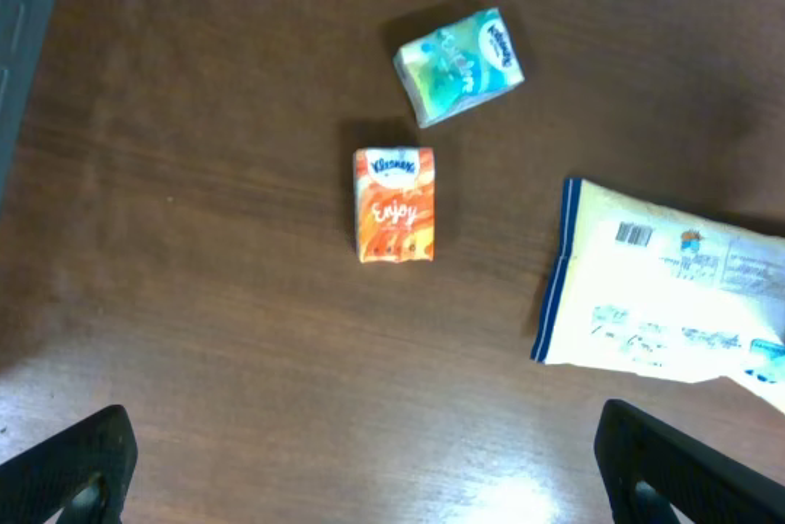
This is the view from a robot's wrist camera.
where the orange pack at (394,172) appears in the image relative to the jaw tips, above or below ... Above.
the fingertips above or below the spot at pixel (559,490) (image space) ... Above.
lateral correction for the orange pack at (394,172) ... Right.
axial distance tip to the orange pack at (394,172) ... 9.1 inches.
